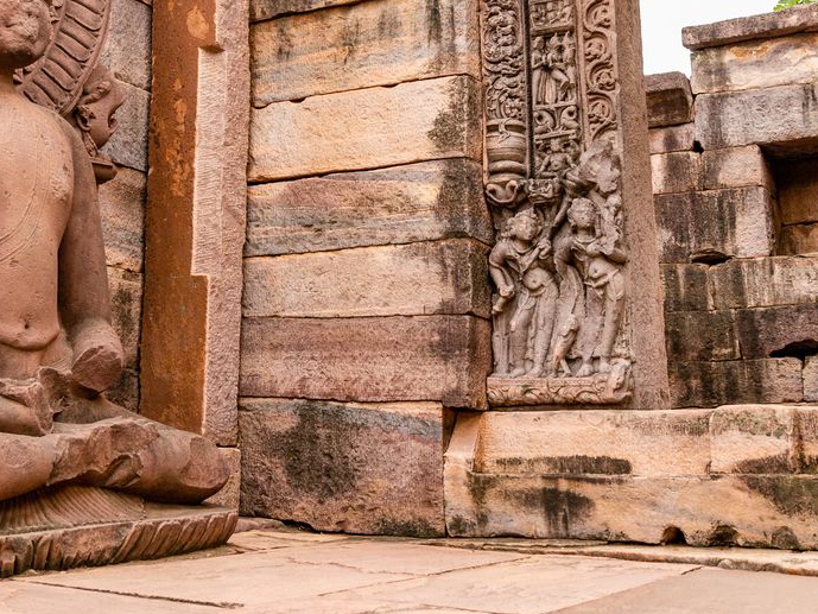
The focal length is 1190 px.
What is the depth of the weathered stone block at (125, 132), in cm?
553.1
